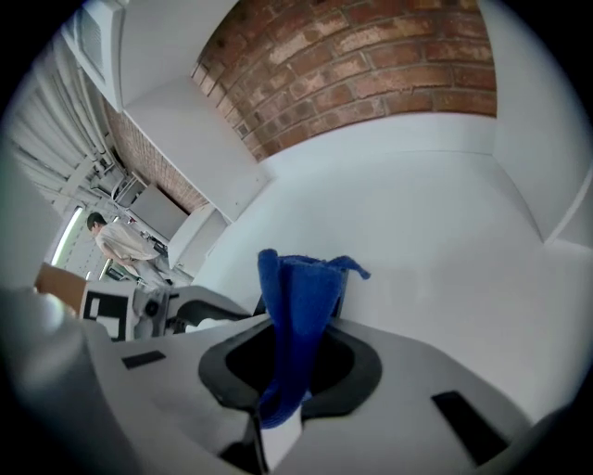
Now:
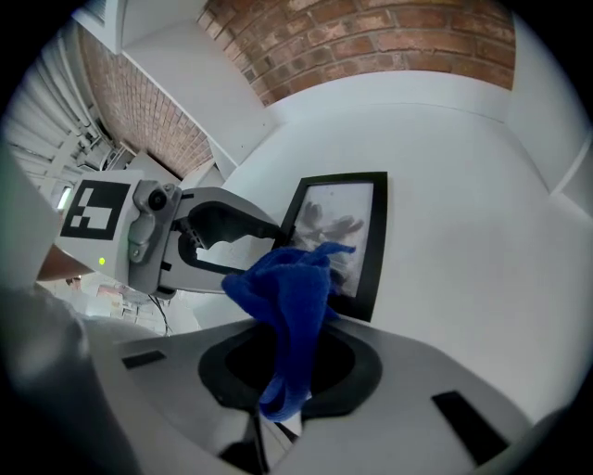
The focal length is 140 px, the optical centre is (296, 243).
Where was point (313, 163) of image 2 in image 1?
[290, 239]
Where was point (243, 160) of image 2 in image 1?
[237, 216]
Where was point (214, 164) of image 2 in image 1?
[216, 209]
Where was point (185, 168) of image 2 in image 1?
[192, 204]
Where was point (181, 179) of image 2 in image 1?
[188, 214]
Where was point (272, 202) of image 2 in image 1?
[253, 277]
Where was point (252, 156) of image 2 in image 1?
[245, 213]
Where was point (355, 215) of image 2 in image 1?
hidden
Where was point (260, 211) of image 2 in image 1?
[234, 304]
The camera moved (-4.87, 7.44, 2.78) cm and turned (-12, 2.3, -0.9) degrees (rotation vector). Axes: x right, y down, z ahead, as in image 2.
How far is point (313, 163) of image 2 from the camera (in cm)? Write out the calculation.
Match in image 1: (290, 239)
Lens distortion: too large to triangulate
Estimated depth ≈ 21.7 cm
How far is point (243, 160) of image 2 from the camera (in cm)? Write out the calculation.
Match in image 1: (237, 216)
Lens distortion: too large to triangulate
Estimated depth ≈ 39.1 cm
